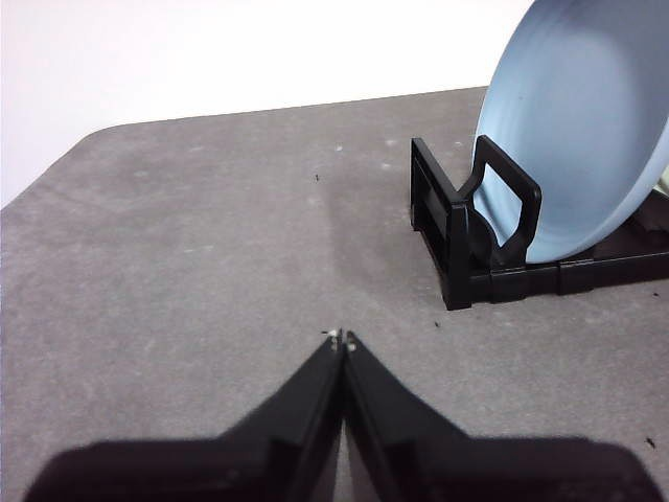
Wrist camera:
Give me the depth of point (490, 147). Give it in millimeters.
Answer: 352 millimeters.
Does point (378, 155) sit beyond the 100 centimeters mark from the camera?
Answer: No.
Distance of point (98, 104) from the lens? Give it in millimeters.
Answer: 698 millimeters.
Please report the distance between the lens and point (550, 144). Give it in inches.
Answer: 14 inches.
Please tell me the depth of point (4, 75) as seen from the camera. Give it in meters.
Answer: 0.67 meters.
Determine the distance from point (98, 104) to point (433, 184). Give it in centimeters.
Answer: 59 centimeters.
